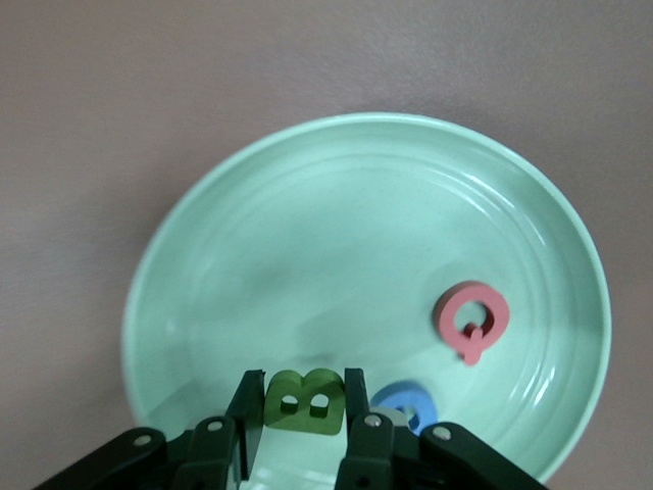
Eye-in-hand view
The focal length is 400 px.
Along the camera's viewing axis, the blue letter seen at x=408, y=400 is 0.185m out.
With the spot at pixel x=304, y=149 set to zero depth, the spot at pixel x=315, y=309 sits at 0.029m.
Between the spot at pixel x=121, y=461 and the spot at pixel x=403, y=39, the nearer to the camera turns out to be the spot at pixel x=121, y=461.
In this image, the depth of the spot at pixel x=474, y=88 is roughly 0.163m.
Measured from the camera, the spot at pixel x=270, y=28 is 0.155m away.
The camera is separated from the spot at pixel x=241, y=385 by 0.145m.
